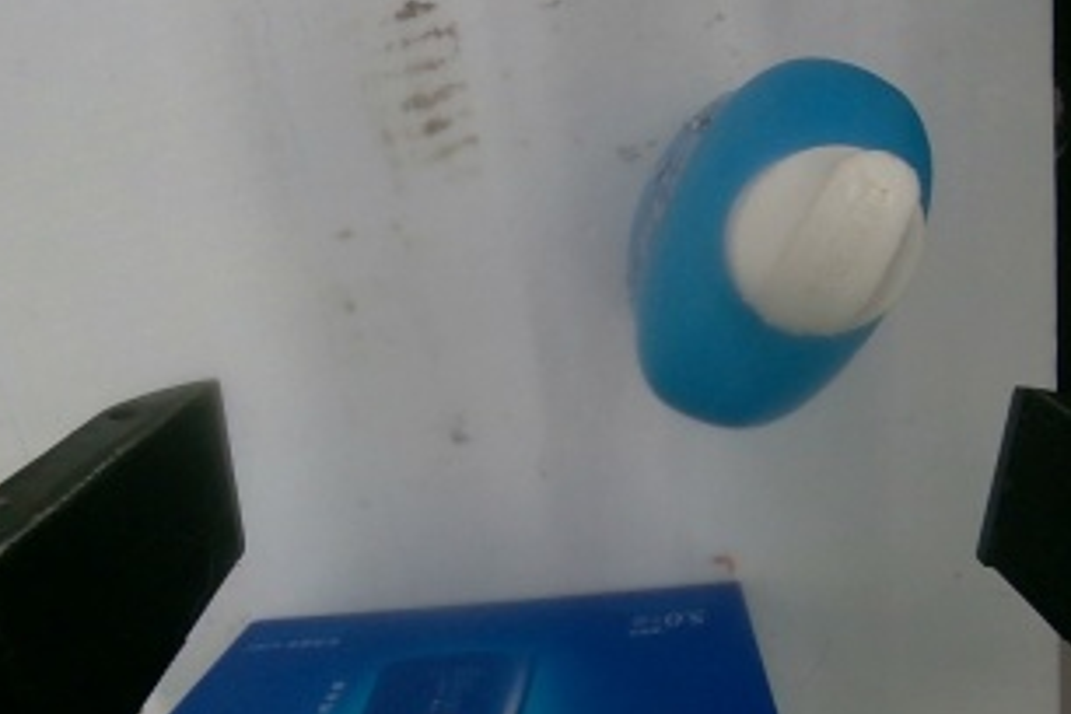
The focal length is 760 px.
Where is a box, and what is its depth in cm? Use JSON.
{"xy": [589, 698], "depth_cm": 28.8}
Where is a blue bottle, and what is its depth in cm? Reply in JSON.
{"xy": [775, 243], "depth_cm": 12.8}
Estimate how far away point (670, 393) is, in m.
0.182
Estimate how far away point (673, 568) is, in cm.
35.4
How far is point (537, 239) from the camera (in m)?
0.322
